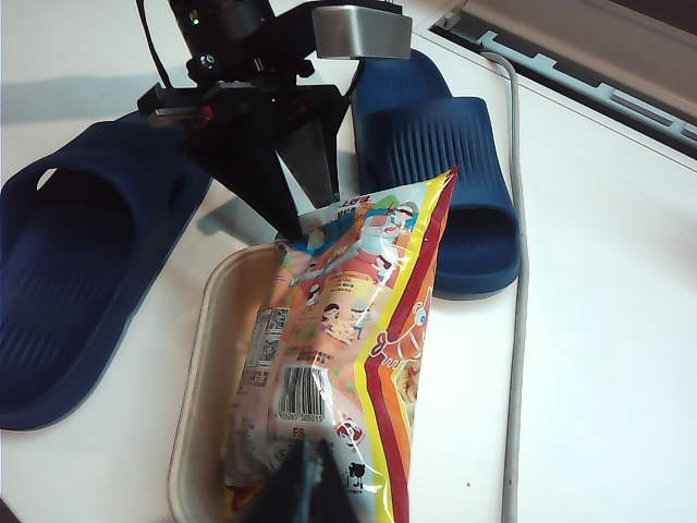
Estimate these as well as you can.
Input: is the spot at pixel <669, 170> behind the spot at pixel <68, 487> depth-wise
Yes or no?
Output: yes
Input: What's the camera's distance to the spot at pixel <506, 210>?
Output: about 37.6 cm
Input: how far away is the spot at pixel <68, 487> from the spot at pixel <506, 210>
Output: about 34.4 cm
Input: Which one's nearer, the spot at pixel <546, 396> or the spot at pixel <402, 194>?
Output: the spot at pixel <402, 194>
Input: How far is the spot at pixel <576, 25> from where the picture was taken?
Output: about 55.5 cm
Input: What's the z-distance of the spot at pixel <441, 31> from the camera?
Output: about 57.5 cm
Input: Can you estimate how far the spot at pixel <576, 25> is from the spot at pixel <441, 31>?
Output: about 14.9 cm
